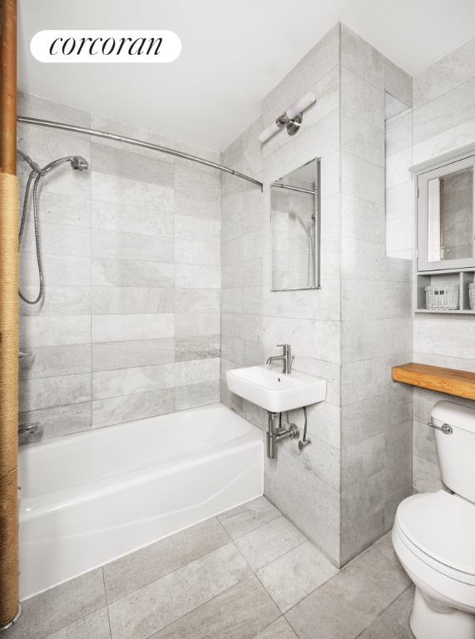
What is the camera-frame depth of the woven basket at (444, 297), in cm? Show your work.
Opposite edges: (425, 297), (459, 297)
True size across the view ≈ 17.7 cm
Apparent size = 459 - 425 = 34 px
Focal length ≈ 300 px
Depth = focal length * true size / apparent size = 300 * 17.7 / 34 = 156.2 cm
